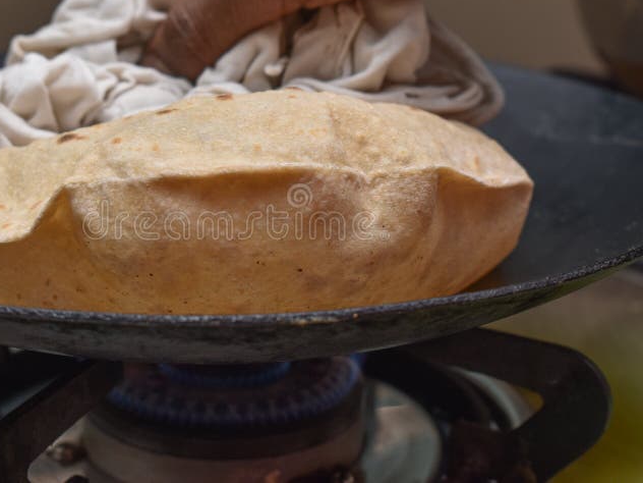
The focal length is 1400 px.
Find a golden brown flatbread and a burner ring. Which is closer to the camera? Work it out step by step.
Golden brown flatbread: at (227, 212), depth ≈ 36.5 cm
Burner ring: at (235, 401), depth ≈ 43.7 cm
Compare the depths: 36.5 < 43.7
Closer to the camera: golden brown flatbread
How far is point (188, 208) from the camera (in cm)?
36.5
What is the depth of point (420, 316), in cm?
34.2
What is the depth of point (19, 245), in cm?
38.0
